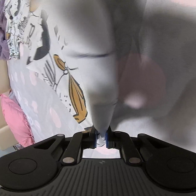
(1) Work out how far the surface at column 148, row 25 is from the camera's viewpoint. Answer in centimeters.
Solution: It's about 9 centimeters away.
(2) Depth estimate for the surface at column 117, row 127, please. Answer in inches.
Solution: Close to 7 inches.
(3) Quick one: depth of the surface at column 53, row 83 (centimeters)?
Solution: Maybe 24 centimeters.
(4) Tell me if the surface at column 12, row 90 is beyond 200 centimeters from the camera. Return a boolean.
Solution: false
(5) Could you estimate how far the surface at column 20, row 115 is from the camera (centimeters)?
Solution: 76 centimeters, roughly.
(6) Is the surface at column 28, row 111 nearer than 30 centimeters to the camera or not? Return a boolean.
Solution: false
